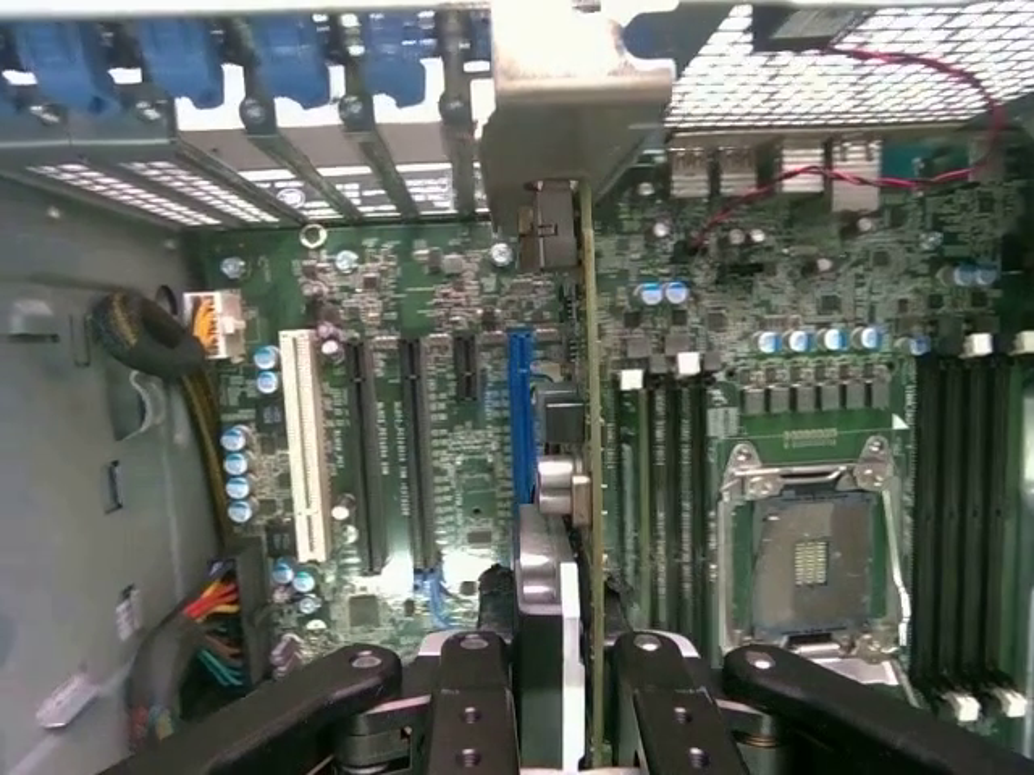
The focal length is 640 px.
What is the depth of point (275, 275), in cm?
23.7
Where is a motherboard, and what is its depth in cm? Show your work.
Position in the image: (810, 354)
Opposite edges: (220, 403), (1013, 452)
Span in the image = √((1013 - 220)² + (452 - 403)²) = 795 px
True span ≈ 31.6 cm
Distance = focal length × true span / span in the image = 640 × 31.6 / 795 = 25.4 cm
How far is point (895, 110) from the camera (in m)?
0.195
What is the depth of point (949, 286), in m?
0.252
